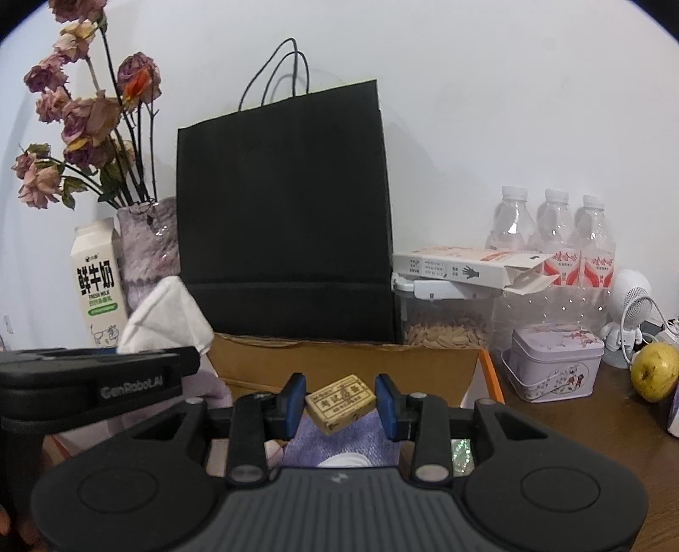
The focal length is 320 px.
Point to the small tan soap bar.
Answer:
(341,403)

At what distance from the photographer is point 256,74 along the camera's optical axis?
1.179 ft

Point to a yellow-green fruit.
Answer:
(654, 371)

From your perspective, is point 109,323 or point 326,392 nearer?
point 326,392

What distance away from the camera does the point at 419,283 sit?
11.64 inches

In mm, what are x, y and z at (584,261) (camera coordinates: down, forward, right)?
(-58, 308, 306)

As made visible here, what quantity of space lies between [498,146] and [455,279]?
21.2cm

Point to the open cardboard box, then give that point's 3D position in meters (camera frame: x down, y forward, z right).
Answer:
(340, 360), at (0.053, 0.311, -0.001)

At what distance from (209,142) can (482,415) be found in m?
0.363

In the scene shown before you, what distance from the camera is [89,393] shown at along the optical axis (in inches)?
2.98

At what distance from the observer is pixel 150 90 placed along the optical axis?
0.218 meters

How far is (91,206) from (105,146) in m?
0.351

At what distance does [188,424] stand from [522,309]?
1.227ft

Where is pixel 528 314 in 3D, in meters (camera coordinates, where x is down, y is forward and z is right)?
(0.010, 0.340, 0.231)

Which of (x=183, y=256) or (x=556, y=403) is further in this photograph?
(x=183, y=256)

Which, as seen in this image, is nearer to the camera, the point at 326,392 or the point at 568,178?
the point at 326,392

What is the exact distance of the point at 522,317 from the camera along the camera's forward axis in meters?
0.341

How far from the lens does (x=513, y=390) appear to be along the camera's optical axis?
30.9 centimetres

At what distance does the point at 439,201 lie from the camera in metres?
0.375

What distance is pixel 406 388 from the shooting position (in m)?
0.300

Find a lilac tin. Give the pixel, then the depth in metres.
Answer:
(551, 365), 0.267 metres
